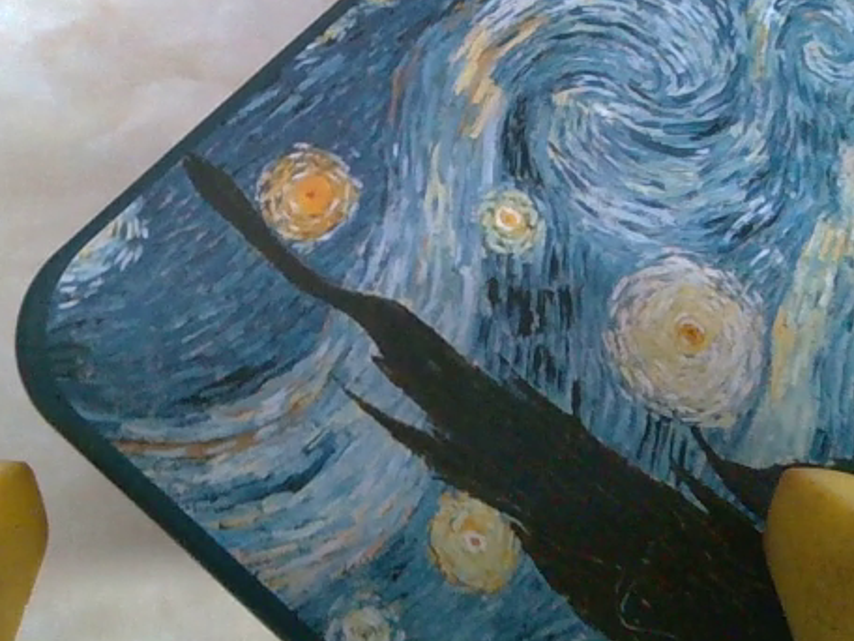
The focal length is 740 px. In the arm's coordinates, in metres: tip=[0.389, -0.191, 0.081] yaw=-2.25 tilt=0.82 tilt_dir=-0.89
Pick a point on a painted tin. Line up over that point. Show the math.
Painted tin: at (560, 250)
Spot straight below the gripper: (405, 505)
Gap right in the image: about 0.020 m
Gap up in the image: about 0.033 m
Image right, in the arm's axes = (cos(yaw), sin(yaw)) = (cos(-2.25), sin(-2.25)) = (-0.628, -0.778)
Image up, in the arm's axes = (-sin(yaw), cos(yaw)) = (0.778, -0.628)
Move = gap right * image right + gap up * image up = 0.020 * (-0.628, -0.778) + 0.033 * (0.778, -0.628) = (0.013, -0.036) m
Goal = tip + move = (0.389, -0.191) + (0.013, -0.036) = (0.402, -0.227) m
Distance to move = sqrt(0.013^2 + (-0.036)^2) = 0.038 m
Lined up before the move (within 0.02 m)? 0.038 >= 0.02, so no
